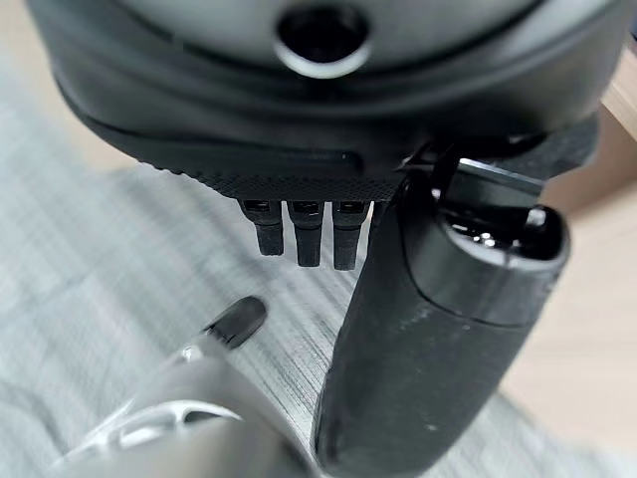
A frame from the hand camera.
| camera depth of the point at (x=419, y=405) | 66 mm |
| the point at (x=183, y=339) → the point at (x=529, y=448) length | 707 mm |
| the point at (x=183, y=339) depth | 522 mm |
